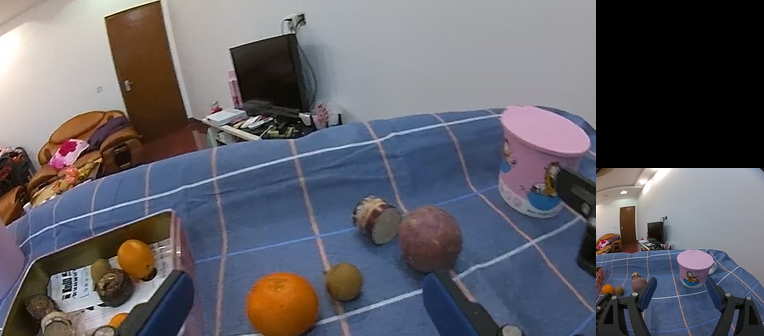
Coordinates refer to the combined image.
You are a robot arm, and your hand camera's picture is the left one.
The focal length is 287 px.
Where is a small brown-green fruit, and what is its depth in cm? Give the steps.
Pixel: (344, 282)
Opposite edges: (324, 282), (363, 282)
Size in the image = 363 - 324 = 39 px
True size: about 2.6 cm
Distance from the camera = focal length * true size / size in the image = 287 * 2.6 / 39 = 19.1 cm
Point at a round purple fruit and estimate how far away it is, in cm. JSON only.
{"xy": [430, 245], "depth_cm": 17.8}
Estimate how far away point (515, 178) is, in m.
0.227
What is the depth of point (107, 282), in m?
0.202
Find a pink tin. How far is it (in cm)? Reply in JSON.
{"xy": [80, 273], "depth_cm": 23.4}
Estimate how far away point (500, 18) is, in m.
0.645
